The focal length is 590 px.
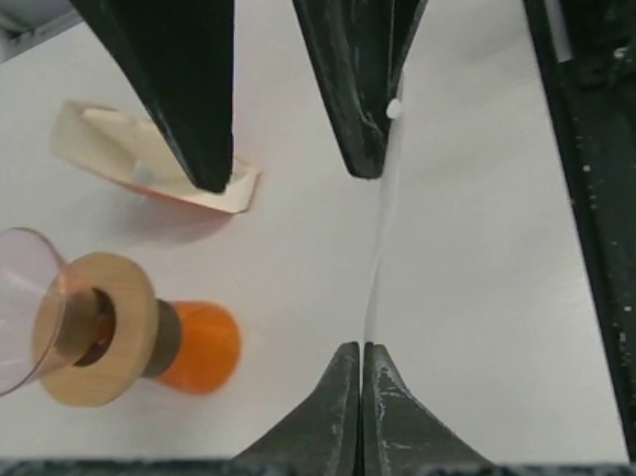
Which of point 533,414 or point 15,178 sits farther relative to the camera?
point 15,178

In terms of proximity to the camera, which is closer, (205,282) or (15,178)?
(205,282)

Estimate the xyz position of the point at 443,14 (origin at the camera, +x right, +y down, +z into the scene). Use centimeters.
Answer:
(11.9, -21.0, 56.5)

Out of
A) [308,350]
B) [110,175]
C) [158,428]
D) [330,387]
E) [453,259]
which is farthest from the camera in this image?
[110,175]

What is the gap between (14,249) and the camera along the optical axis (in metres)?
0.438

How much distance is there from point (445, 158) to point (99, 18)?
39.8cm

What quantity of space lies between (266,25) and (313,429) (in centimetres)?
63.9

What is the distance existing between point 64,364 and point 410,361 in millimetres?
260

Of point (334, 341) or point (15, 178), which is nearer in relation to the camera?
point (334, 341)

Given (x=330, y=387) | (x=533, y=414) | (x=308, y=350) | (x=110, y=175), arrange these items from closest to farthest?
(x=330, y=387) → (x=533, y=414) → (x=308, y=350) → (x=110, y=175)

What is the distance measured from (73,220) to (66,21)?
0.331m

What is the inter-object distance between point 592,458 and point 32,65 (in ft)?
2.754

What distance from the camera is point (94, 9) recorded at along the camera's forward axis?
0.521 ft

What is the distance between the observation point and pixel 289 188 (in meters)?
0.591

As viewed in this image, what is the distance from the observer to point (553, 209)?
462mm

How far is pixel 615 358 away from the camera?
409mm

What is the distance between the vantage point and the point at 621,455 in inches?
15.24

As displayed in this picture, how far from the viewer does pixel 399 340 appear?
1.607 ft

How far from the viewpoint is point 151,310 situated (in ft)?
1.468

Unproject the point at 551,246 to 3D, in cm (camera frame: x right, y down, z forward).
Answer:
(18.4, 0.6, 45.4)

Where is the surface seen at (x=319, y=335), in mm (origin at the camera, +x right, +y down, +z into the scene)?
(2, 88, 528)

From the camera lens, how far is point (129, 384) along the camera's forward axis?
0.440 meters

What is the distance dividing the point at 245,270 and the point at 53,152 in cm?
20.4
